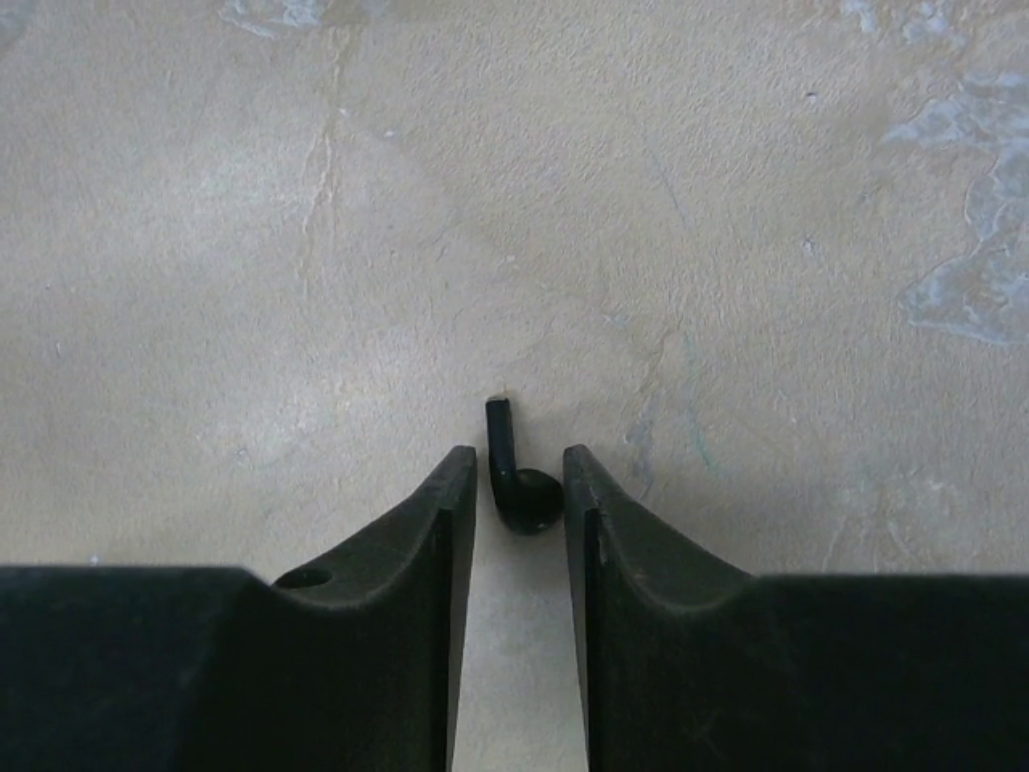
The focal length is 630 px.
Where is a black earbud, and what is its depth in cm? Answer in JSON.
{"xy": [526, 494], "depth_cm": 15.2}
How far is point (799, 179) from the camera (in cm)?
14.0
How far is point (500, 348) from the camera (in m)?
0.152
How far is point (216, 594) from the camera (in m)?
0.034
